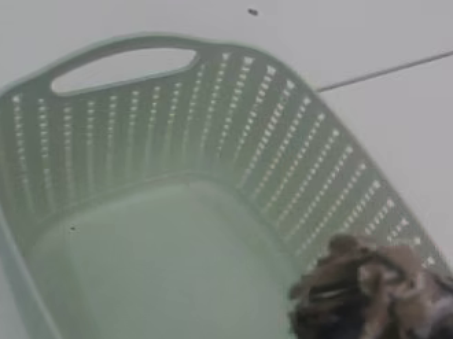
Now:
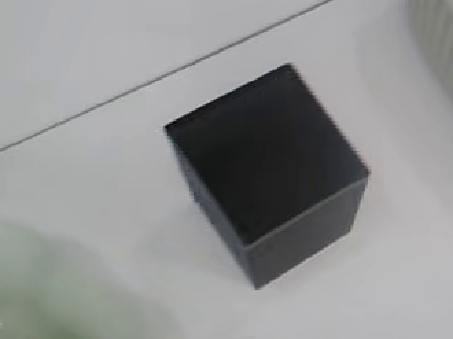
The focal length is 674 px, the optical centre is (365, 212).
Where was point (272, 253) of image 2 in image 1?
out of view
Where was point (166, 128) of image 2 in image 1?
out of view
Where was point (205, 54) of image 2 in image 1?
out of view
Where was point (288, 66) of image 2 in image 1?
out of view
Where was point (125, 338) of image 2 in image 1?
out of view
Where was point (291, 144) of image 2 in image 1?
out of view
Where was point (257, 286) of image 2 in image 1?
out of view
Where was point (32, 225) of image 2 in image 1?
out of view
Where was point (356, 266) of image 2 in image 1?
out of view
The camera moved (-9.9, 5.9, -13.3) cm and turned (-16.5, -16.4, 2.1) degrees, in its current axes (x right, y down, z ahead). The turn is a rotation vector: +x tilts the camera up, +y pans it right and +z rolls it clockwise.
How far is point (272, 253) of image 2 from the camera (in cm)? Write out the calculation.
Same point in image 1: out of view, so can't triangulate
Estimated depth ≈ 34.4 cm
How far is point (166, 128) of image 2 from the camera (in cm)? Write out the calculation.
Same point in image 1: out of view, so can't triangulate
Estimated depth ≈ 31.8 cm
